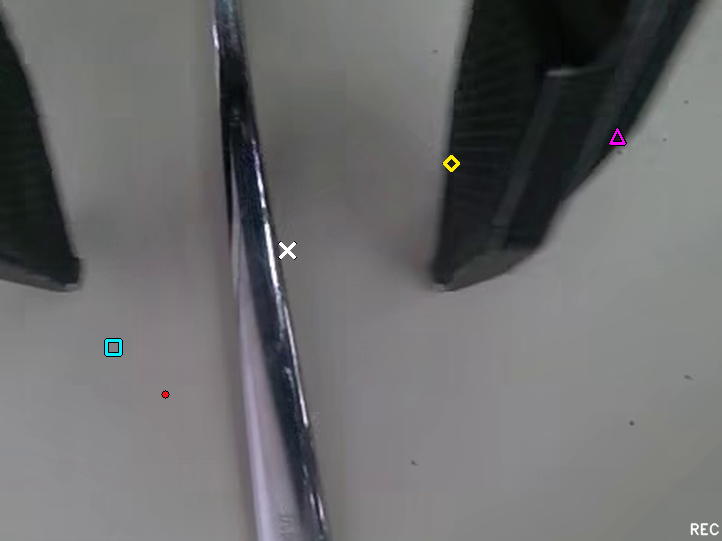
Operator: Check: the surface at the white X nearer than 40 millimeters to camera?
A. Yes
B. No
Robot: B. No
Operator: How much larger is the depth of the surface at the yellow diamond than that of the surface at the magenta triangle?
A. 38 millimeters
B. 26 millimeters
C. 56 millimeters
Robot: B. 26 millimeters
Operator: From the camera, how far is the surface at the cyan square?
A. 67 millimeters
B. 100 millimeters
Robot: B. 100 millimeters
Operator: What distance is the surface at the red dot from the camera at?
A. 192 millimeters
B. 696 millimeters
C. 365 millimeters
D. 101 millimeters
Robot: D. 101 millimeters
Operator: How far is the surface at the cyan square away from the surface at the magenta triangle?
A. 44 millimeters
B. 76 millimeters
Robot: B. 76 millimeters
